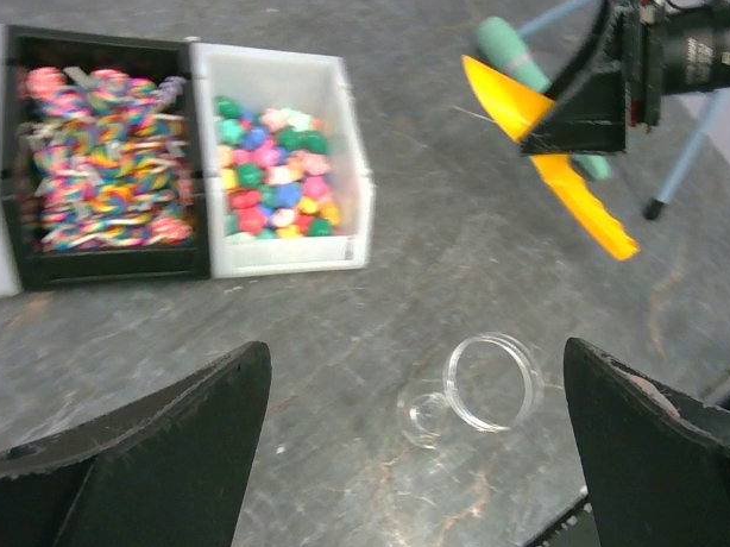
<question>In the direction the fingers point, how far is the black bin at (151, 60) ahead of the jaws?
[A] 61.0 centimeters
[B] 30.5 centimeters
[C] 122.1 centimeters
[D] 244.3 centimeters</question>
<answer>B</answer>
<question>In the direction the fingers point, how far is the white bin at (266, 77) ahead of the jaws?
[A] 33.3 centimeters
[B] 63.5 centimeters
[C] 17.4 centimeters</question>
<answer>A</answer>
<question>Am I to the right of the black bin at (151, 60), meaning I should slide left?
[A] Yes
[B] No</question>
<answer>A</answer>
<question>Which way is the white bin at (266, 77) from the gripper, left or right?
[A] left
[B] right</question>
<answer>A</answer>
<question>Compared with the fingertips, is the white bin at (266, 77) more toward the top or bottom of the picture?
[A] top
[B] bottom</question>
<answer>A</answer>
